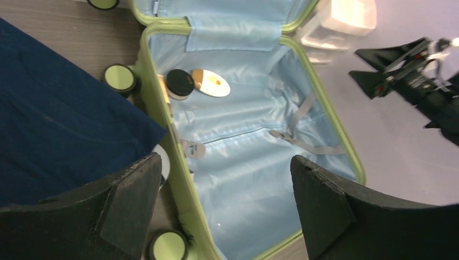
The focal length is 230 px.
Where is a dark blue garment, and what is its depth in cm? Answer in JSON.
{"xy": [77, 134], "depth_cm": 27.5}
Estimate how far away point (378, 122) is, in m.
0.697
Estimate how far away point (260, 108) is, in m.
0.584
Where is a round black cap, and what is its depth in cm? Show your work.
Location: (179, 79)
Opposite edges: (167, 74), (192, 90)
Size in the image = √((192 - 167)² + (90 - 74)²) = 30 px
Physical size ≈ 6.0 cm
Depth = focal length · physical size / size in the image = 230 · 6.0 / 30 = 46.0 cm
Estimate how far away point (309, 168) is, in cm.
11.6
